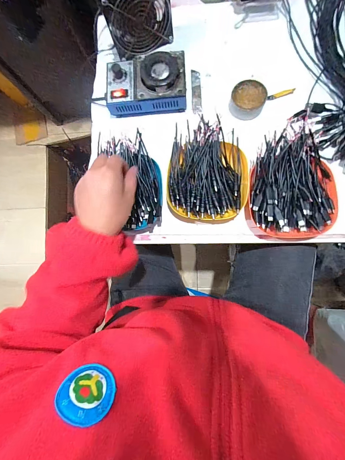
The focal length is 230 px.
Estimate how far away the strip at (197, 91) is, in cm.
45.6
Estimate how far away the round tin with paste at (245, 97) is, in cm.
42.5
